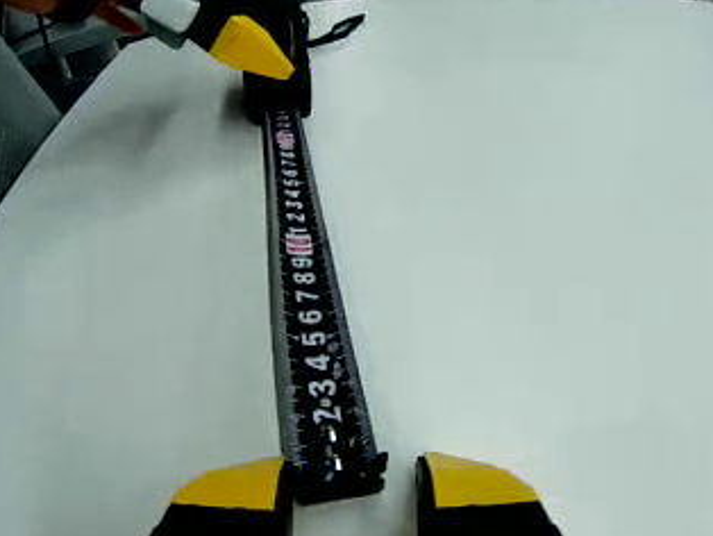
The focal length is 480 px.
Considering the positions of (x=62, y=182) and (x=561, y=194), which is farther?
(x=62, y=182)

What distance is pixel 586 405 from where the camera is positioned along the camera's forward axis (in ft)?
0.453

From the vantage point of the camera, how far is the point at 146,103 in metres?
0.365

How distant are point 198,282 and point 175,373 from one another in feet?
0.153

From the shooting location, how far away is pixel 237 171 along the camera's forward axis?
0.858 ft

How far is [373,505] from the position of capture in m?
0.123

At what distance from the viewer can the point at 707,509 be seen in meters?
0.103

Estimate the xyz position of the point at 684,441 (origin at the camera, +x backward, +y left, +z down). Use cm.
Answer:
(-12.1, -10.5, 5.8)

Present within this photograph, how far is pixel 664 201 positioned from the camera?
8.26 inches

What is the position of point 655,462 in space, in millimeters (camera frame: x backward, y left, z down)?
(-119, -91, 62)

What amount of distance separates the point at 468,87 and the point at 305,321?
0.240 metres

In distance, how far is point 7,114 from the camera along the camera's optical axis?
13.06 inches

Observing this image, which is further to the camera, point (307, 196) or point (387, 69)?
point (387, 69)

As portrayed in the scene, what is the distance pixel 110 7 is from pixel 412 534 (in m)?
0.346

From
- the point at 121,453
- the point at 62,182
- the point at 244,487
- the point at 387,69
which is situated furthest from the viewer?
the point at 387,69

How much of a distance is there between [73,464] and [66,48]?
3.802 feet

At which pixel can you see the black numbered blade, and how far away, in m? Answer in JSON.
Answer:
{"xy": [307, 287], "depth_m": 0.175}

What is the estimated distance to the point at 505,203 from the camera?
21.9 centimetres
